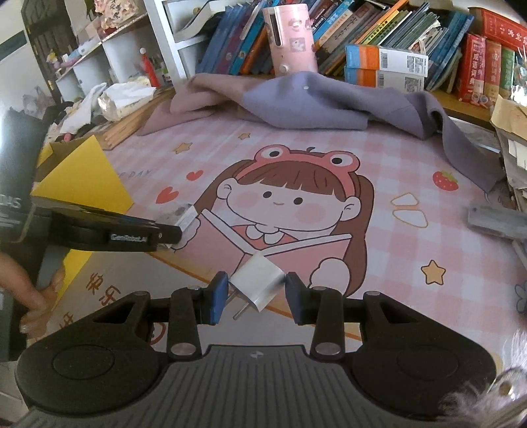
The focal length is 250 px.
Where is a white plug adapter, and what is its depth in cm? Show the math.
Location: (258, 286)
Edges: (237, 269), (266, 305)
Size in the image = sqrt((266 - 237)**2 + (305 - 269)**2) = 46 px
Physical size ~ 2.7 cm
Distance from the camera = focal length * physical size / size in the image = 250 * 2.7 / 46 = 14.7 cm
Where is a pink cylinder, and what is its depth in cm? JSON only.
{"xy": [291, 40], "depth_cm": 33.8}
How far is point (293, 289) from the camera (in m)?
0.110
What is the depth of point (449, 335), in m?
0.049
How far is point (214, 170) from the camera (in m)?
0.331
